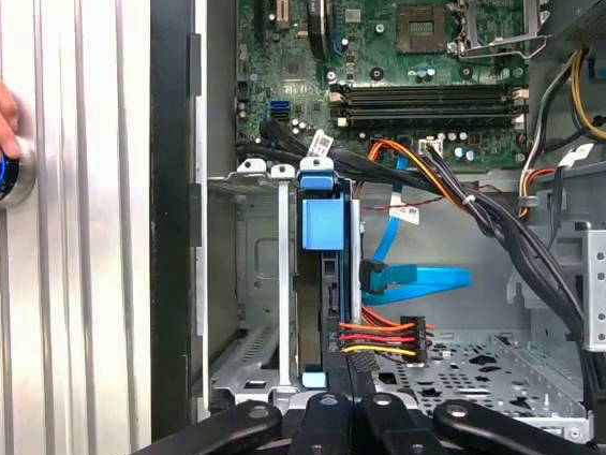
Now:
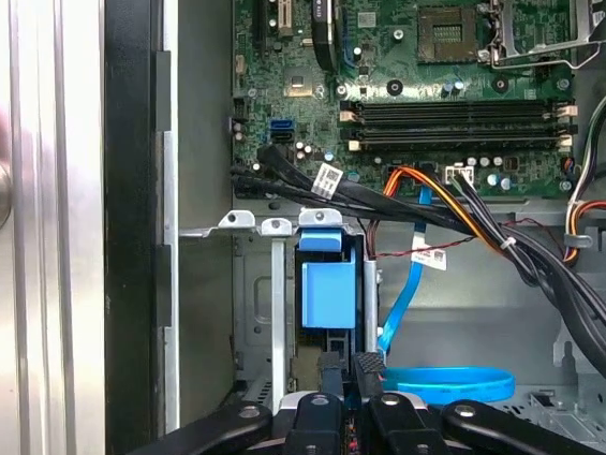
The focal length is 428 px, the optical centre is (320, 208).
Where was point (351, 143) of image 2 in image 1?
[339, 120]
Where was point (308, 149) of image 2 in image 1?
[302, 125]
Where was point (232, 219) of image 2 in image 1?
[247, 165]
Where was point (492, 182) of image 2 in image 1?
[459, 154]
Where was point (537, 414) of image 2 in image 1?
[496, 349]
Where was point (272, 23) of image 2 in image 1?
[272, 17]
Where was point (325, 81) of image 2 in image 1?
[317, 67]
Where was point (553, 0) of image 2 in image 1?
[510, 1]
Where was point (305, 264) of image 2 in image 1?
[305, 200]
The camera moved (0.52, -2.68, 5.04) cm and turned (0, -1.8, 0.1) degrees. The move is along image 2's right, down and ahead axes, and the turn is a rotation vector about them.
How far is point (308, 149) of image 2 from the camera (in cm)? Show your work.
Same point in image 1: (302, 125)
Lens distortion: small
Corrected for the turn = (302, 125) rotated by (0, 1.8, -0.1) degrees = (315, 125)
Parallax in y = 125 - 149 = -24 px
Pixels from centre = 125 - 208 = -83 px
Depth = (focal length * move down - pixels from centre * move ahead) / parallax = (428 * (-2.68) - (-83) * 5.04) / (-24) = (-1147.04 - (-418.32)) / (-24) = -728.72 / (-24) = 30.4 cm
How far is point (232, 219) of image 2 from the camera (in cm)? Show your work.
Same point in image 1: (247, 165)
Lens distortion: small
Corrected for the turn = (247, 165) rotated by (0, 1.8, -0.1) degrees = (261, 165)
Parallax in y = 165 - 219 = -54 px
Pixels from centre = 165 - 208 = -43 px
Depth = (focal length * move down - pixels from centre * move ahead) / parallax = (428 * (-2.68) - (-43) * 5.04) / (-54) = (-1147.04 - (-216.72)) / (-54) = -930.32 / (-54) = 17.2 cm
